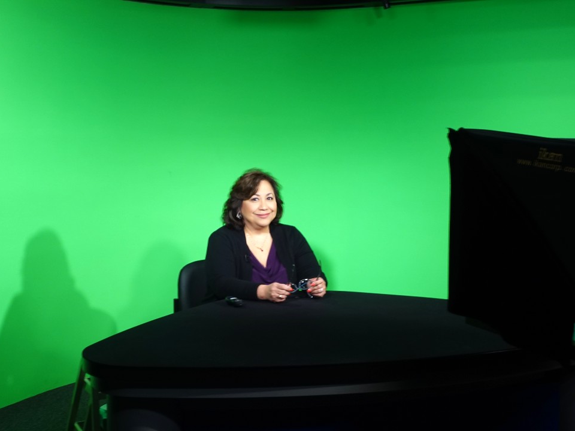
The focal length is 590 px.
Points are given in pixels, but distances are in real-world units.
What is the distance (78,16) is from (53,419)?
7.64 feet

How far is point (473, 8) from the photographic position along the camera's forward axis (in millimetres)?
3700

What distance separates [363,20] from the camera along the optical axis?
12.9 feet

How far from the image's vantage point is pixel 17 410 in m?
3.18

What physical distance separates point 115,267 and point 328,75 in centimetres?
191

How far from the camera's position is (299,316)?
2003 millimetres

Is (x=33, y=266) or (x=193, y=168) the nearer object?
(x=33, y=266)

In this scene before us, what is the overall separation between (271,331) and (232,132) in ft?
8.09

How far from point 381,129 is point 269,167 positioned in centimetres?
80

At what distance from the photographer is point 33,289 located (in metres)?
3.38

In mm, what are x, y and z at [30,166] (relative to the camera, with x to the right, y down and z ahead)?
(-1474, -280, 3322)

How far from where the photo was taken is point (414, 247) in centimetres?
390

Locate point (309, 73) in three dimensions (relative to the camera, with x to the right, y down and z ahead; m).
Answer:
(0.15, -0.96, 4.01)

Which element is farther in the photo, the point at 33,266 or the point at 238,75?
the point at 238,75

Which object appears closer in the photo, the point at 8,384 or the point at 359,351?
the point at 359,351

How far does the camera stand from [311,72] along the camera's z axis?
13.1 ft

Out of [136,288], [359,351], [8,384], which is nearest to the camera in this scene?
[359,351]

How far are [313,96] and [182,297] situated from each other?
6.16ft

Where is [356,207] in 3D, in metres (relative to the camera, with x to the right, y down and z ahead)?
(0.46, -0.05, 3.98)

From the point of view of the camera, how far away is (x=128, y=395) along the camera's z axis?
55.1 inches

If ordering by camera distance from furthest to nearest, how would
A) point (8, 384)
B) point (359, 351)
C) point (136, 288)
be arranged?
point (136, 288), point (8, 384), point (359, 351)

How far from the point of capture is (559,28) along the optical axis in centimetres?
353

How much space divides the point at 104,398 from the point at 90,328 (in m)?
1.52
